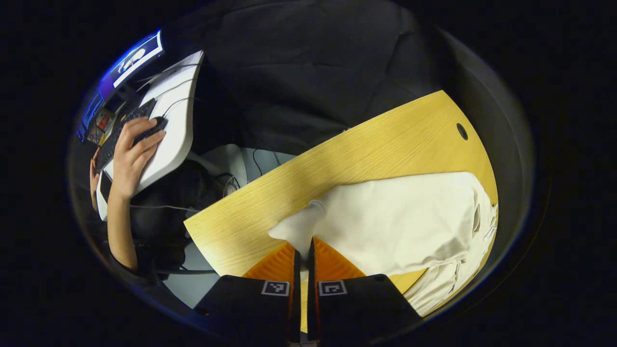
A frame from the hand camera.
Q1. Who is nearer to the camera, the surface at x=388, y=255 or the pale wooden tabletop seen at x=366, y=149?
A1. The nearer one is the surface at x=388, y=255.

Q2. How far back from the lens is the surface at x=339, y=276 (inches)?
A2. Roughly 3.0 inches.

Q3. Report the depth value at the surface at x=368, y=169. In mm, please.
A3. 195 millimetres from the camera.

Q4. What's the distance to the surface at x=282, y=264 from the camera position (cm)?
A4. About 9.2 centimetres.

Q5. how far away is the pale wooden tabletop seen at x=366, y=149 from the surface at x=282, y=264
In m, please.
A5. 0.187 metres or so.

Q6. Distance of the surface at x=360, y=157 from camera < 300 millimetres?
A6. Yes

